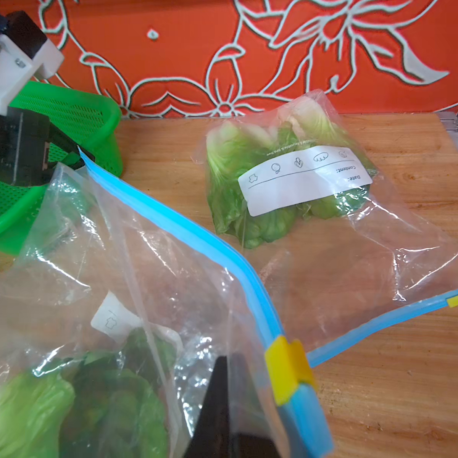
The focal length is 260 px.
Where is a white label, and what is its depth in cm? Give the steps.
Position in the image: (302, 178)
Opposite edges: (242, 192), (360, 160)
Span in pixels = √((360 - 242)² + (192 - 160)²) = 122 px
True span ≈ 14.6 cm
Depth = focal length · true span / span in pixels = 260 · 14.6 / 122 = 31.1 cm
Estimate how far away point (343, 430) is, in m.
0.226
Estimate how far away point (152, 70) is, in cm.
50.4
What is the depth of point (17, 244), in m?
0.340
